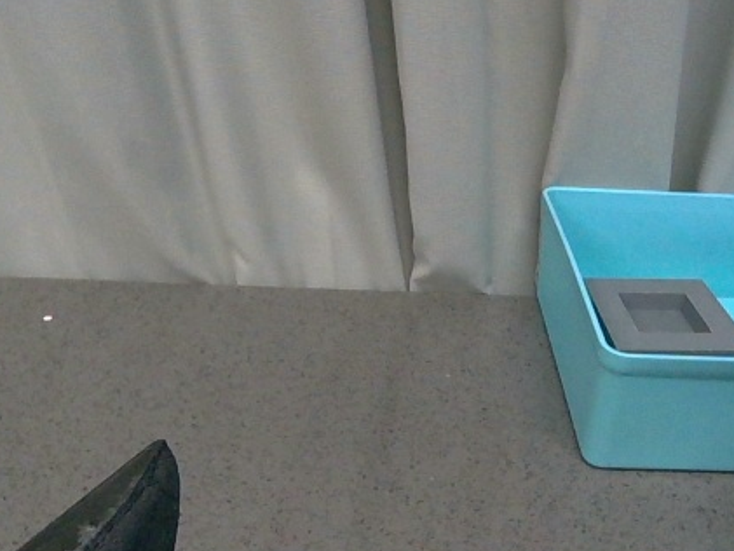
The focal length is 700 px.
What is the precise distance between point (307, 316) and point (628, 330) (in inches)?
11.14

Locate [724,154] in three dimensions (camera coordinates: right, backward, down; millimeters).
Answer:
(300, -579, -102)

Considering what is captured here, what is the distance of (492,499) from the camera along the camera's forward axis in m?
0.427

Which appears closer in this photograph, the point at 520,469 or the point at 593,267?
the point at 520,469

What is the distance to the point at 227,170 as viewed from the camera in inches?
24.08

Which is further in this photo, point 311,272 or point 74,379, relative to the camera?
point 311,272

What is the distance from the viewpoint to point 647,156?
0.578m

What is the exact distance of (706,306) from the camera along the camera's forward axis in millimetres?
471

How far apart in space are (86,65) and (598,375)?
44.8 centimetres

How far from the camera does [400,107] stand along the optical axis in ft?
1.913

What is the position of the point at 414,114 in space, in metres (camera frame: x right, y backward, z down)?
(0.037, -0.552, -0.125)

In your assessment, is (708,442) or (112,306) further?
(112,306)

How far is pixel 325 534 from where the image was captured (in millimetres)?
405

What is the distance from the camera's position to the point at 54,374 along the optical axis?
54.4cm

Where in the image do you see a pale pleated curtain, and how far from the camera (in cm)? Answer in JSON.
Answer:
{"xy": [189, 75], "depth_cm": 57.8}

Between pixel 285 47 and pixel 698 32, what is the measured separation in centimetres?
32.2

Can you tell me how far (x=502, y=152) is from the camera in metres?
0.590

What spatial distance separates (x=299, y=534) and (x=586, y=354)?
0.212 metres
